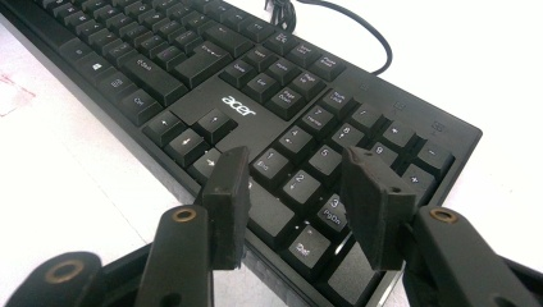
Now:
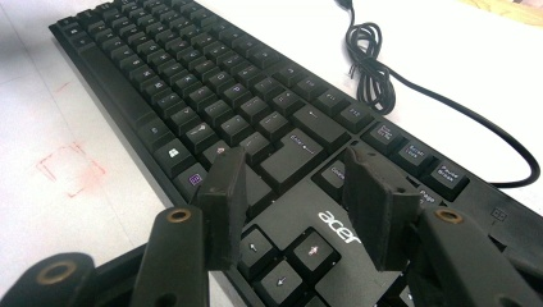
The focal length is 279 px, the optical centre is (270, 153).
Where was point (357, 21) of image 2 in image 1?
out of view
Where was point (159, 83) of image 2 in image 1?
[83, 16]
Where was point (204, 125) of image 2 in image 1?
[125, 45]
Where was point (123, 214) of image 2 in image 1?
[55, 124]
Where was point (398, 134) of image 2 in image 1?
[293, 38]
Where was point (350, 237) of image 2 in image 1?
[247, 111]
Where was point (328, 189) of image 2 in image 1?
[231, 81]
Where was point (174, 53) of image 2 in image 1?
out of view
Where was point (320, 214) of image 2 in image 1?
[224, 98]
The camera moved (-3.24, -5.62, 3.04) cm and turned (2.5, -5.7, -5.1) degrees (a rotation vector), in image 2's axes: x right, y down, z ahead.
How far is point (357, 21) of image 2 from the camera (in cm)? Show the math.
Same point in image 1: out of view, so can't triangulate
Estimated depth ≈ 28.2 cm
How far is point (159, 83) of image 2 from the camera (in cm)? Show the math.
Same point in image 1: (83, 16)
Lens distortion: small
With the camera's turn undone = (83, 16) rotated by (-2.5, 5.7, 5.1) degrees = (135, 24)
Shift in y = 24 - 83 = -59 px
Pixels from centre = 24 - 153 = -129 px
Depth = (focal length · move down - pixels from centre · move ahead) / shift = (279 · (-5.62) - (-129) · 3.04) / (-59) = (-1567.98 - (-392.16)) / (-59) = -1175.82 / (-59) = 19.9 cm
